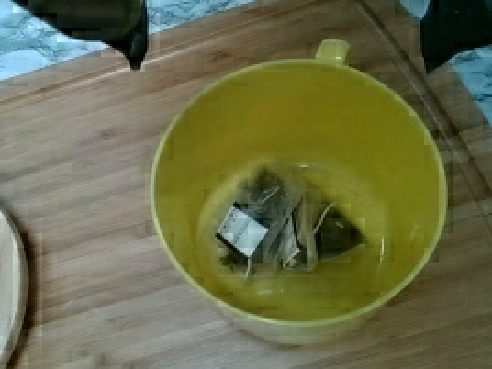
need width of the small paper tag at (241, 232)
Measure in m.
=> about 0.020 meters
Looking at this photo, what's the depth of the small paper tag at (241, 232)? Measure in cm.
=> about 26.1 centimeters
